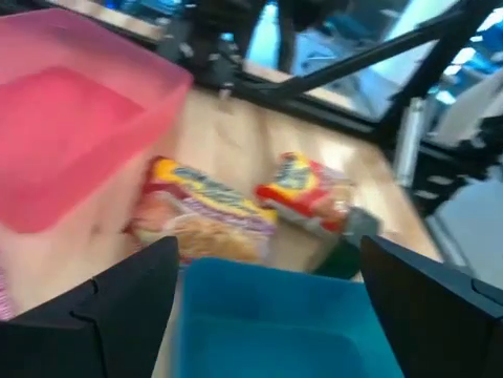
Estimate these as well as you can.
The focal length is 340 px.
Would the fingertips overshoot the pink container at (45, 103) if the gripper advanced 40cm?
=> Yes.
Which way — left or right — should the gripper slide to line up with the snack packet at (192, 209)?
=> Left.
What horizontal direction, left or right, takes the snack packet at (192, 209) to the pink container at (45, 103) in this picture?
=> Left.
